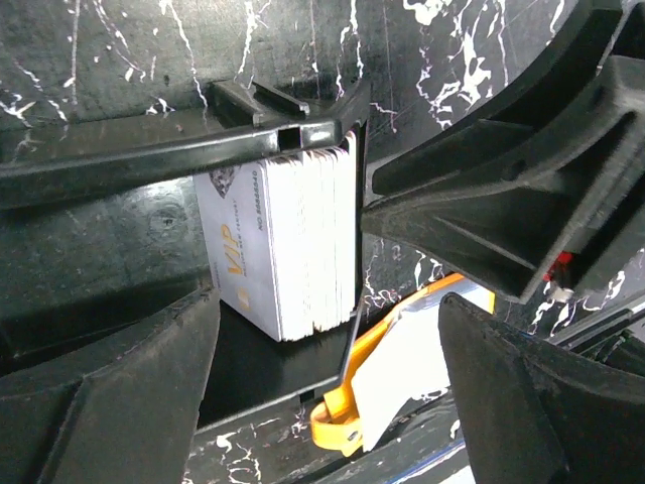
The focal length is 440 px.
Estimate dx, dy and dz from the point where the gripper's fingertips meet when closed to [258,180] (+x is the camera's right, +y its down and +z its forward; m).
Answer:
(-0.025, -0.041, 0.010)

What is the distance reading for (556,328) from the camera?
43.4 centimetres

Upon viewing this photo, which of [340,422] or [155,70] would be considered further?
[340,422]

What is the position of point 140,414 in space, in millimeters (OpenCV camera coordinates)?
(-38, 36, 91)

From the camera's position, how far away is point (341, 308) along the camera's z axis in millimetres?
202

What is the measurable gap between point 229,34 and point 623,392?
0.18m

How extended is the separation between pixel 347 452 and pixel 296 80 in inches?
10.05

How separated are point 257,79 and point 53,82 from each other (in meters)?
0.08

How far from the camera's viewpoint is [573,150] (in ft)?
0.41

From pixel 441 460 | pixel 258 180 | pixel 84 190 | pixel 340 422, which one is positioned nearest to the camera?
pixel 84 190

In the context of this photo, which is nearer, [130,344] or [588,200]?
[130,344]

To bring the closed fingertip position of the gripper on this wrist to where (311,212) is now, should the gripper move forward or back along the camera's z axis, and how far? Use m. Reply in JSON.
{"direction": "forward", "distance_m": 0.021}

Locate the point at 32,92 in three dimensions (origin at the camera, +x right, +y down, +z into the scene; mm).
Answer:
(-106, -55, 161)

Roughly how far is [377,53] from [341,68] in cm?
2.1

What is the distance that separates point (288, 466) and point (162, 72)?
29.7 centimetres

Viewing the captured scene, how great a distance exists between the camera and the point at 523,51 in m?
0.25

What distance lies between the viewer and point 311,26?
0.19 m

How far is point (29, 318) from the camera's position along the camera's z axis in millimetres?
198

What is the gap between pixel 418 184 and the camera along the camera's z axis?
0.21m

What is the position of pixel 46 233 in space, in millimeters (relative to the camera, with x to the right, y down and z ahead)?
(-115, -4, 184)

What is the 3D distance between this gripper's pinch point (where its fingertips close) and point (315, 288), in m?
0.04

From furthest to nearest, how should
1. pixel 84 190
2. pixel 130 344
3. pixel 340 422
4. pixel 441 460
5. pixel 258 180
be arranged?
pixel 441 460 > pixel 340 422 > pixel 258 180 > pixel 84 190 > pixel 130 344

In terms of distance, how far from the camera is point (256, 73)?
0.19 metres

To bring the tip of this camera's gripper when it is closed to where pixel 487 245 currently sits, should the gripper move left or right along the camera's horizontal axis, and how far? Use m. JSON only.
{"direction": "right", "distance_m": 0.065}

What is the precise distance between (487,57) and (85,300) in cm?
24.6

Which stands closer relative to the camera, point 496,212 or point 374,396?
point 496,212

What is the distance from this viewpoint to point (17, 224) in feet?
0.58
